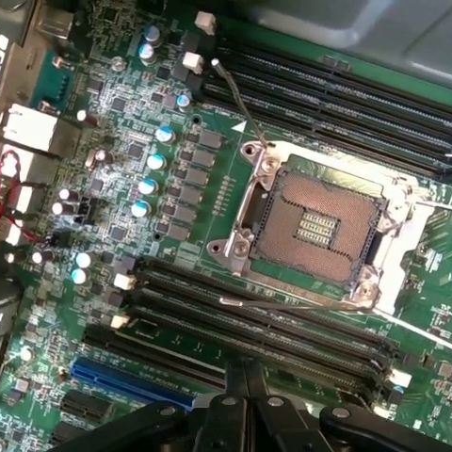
Relative to the CPU socket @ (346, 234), tell me if the motherboard @ (180, 223) is right or left in the image. left
Does the CPU socket measure less than 20 cm in width? yes
